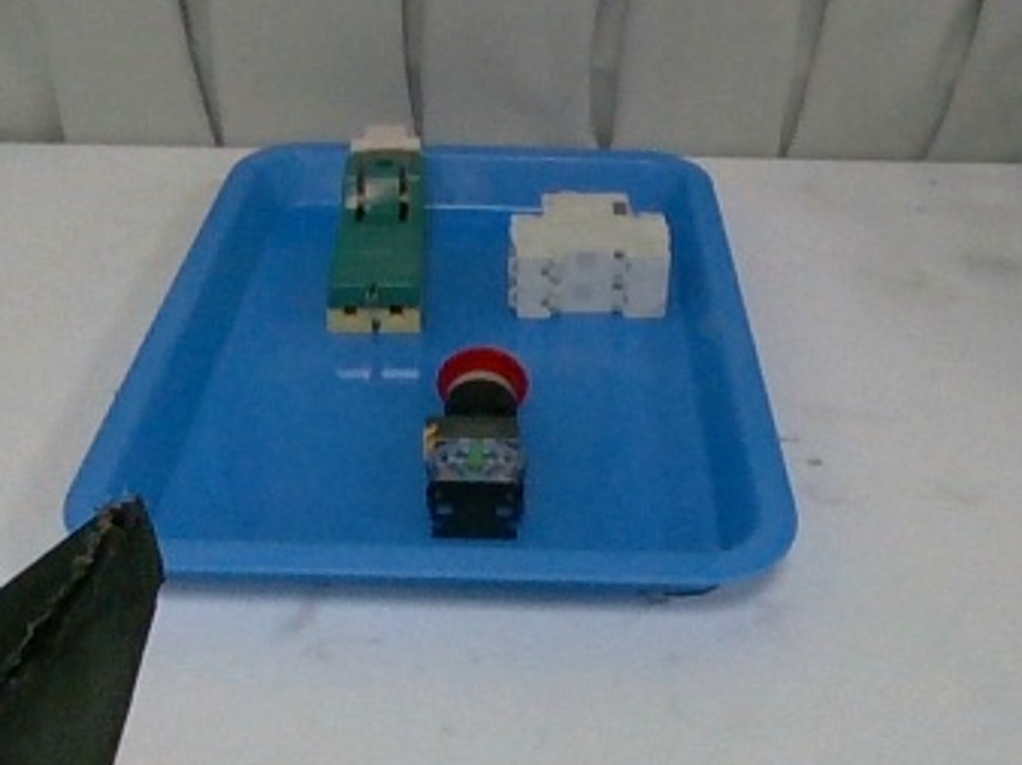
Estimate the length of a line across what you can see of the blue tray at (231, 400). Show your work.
True size ≈ 25.9 cm
Edge pixels: (142, 359), (764, 377)
Size in the image = √((764 − 142)² + (377 − 359)²) = 622 px
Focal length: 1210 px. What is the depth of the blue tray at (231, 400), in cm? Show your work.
Depth = focal length × true size ÷ size in the image = 1210 × 25.9 ÷ 622 = 50.4 cm
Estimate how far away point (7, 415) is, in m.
0.524
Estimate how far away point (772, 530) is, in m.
0.424
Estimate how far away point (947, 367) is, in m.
0.565
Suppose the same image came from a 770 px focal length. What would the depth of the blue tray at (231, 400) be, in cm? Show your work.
Depth = focal length × true size ÷ size in the image = 770 × 25.9 ÷ 622 = 32.1 cm
